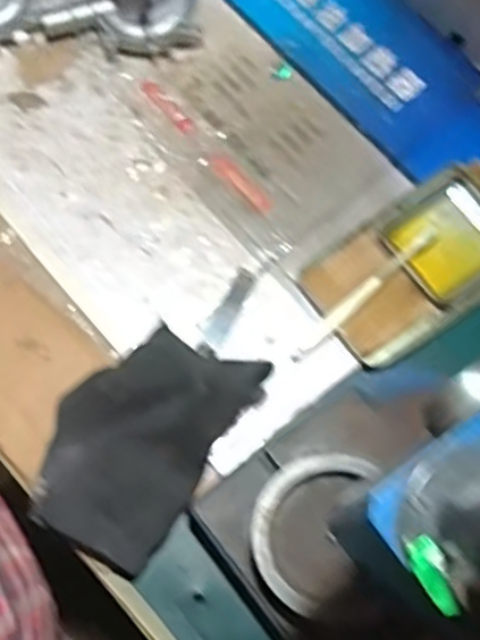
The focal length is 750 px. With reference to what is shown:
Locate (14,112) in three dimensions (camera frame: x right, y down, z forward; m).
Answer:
(-0.230, -0.210, 0.755)

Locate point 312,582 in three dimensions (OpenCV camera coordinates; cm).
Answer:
(5.7, 21.2, 60.4)

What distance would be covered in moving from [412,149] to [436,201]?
6.5cm

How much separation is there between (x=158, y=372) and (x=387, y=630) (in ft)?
0.903

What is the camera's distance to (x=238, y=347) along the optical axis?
696 mm

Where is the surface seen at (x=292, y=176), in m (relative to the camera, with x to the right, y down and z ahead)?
(0.048, -0.138, 0.756)

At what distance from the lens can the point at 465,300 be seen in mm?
720

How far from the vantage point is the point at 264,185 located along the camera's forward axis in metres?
0.750

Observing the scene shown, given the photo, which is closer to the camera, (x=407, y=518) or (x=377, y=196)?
(x=407, y=518)

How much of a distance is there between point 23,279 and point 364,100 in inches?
15.07

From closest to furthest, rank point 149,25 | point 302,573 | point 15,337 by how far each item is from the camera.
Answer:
point 302,573 → point 15,337 → point 149,25

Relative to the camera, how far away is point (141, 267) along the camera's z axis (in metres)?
0.716

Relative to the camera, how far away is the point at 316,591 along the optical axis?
1.952 ft

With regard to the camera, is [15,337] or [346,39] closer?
[15,337]

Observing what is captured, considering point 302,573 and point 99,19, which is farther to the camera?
point 99,19

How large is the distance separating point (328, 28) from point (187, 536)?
0.523 meters

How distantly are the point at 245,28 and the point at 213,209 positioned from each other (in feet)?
0.649

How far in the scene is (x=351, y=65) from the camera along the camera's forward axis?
0.794 meters

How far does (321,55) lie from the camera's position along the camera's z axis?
795mm

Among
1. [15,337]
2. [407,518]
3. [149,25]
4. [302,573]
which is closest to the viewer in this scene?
[407,518]

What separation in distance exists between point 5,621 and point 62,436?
27.6 cm

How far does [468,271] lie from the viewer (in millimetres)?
737

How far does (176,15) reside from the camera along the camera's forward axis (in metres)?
0.767
